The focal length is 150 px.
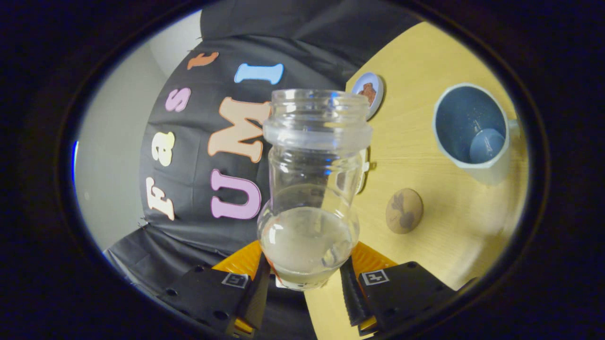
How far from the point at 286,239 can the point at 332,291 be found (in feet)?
1.492

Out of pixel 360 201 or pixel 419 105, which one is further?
pixel 360 201

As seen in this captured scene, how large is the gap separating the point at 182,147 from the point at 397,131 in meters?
1.033

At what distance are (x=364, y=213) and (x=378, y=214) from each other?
0.172 feet

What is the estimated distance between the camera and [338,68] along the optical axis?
2.222ft

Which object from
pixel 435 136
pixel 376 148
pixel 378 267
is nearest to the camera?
pixel 378 267

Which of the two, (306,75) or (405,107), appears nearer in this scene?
(405,107)

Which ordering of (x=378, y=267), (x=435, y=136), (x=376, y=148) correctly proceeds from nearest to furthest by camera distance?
(x=378, y=267)
(x=435, y=136)
(x=376, y=148)

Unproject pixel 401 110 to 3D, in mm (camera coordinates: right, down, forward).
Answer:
(213, -169, 273)

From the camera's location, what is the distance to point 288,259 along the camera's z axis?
7.8 cm

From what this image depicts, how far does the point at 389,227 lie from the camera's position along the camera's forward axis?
0.817ft

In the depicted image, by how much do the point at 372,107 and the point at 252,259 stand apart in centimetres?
44.7

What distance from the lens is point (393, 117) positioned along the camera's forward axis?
0.300 meters

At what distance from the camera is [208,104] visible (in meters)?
0.668

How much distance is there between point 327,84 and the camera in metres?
0.694

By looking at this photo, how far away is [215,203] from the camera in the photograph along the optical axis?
0.757 m

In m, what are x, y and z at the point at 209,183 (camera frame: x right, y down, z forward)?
(-0.537, 0.047, 0.738)

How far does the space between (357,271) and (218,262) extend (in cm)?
97.3

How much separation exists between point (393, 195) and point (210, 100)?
3.244ft

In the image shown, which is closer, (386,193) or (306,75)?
(386,193)

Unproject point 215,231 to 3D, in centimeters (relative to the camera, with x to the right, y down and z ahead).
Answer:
(-55.8, 39.0, 77.2)

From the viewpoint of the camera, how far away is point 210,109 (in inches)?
26.57

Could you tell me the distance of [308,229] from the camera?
75mm
